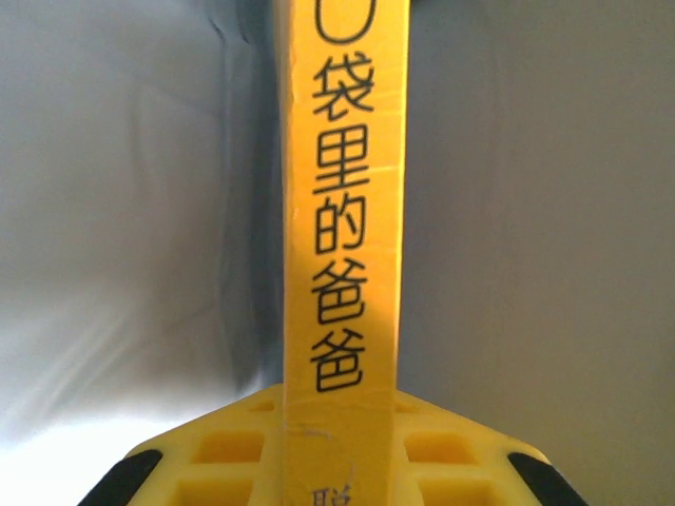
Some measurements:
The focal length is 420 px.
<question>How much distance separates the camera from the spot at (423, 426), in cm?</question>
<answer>~7.2 centimetres</answer>
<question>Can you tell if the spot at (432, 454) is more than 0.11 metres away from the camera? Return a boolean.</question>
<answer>False</answer>
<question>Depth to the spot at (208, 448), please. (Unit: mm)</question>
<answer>~68 millimetres</answer>
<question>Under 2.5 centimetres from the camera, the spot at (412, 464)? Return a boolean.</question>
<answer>False</answer>
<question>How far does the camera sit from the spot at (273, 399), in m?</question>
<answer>~0.083 metres</answer>
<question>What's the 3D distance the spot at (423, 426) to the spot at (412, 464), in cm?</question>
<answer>~1.2 centimetres</answer>
